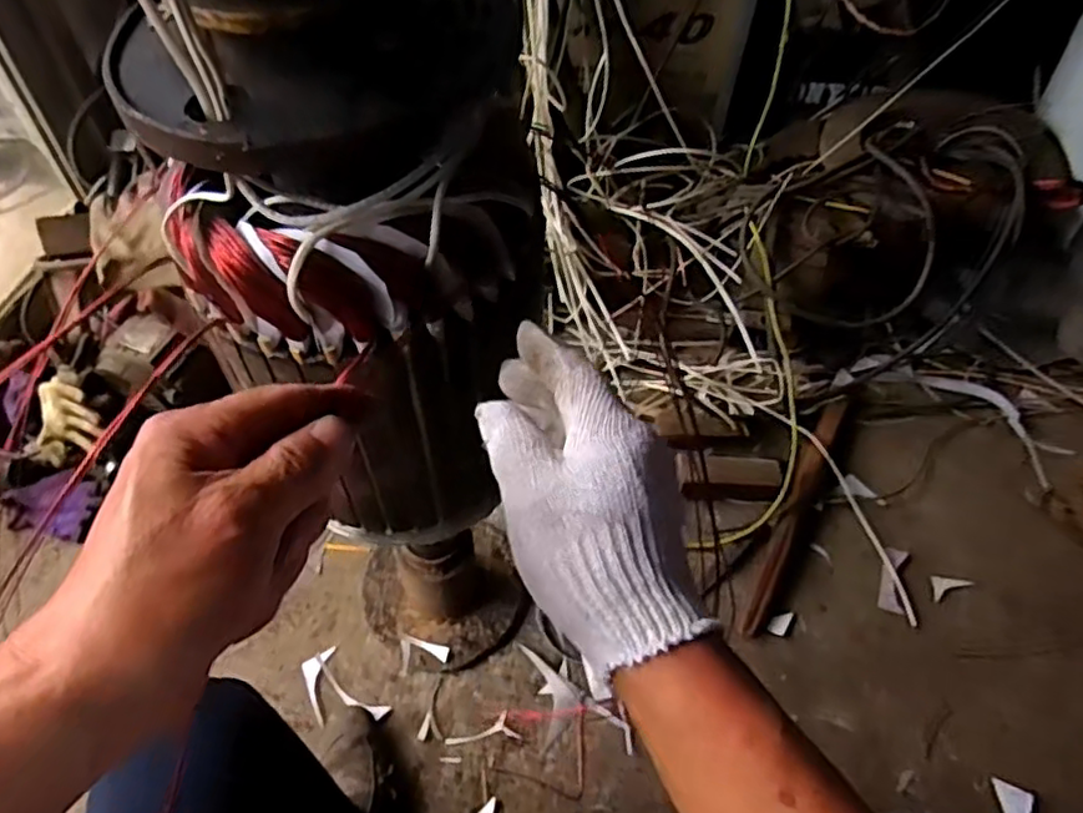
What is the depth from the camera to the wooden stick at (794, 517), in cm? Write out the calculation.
Edge pixels: (838, 399), (750, 638)
True span parallel to the image plane ≈ 33.7 cm
Span in pixels = √((838 − 750)² + (638 − 399)²) = 255 px
Focal length ≈ 760 px
Depth = focal length × true span ÷ span in pixels = 760 × 33.7 ÷ 255 = 100.4 cm
